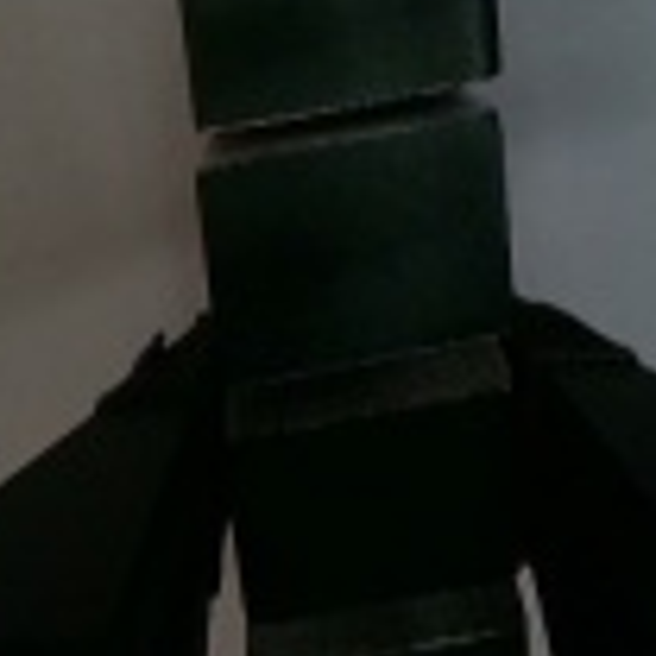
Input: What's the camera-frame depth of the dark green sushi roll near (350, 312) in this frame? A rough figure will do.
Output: Around 4 inches
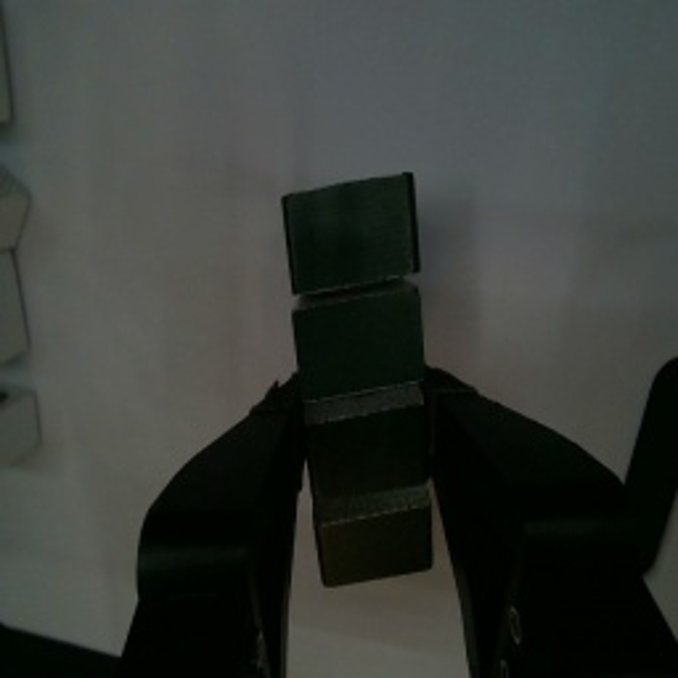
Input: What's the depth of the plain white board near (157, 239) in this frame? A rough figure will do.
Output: Around 7 inches
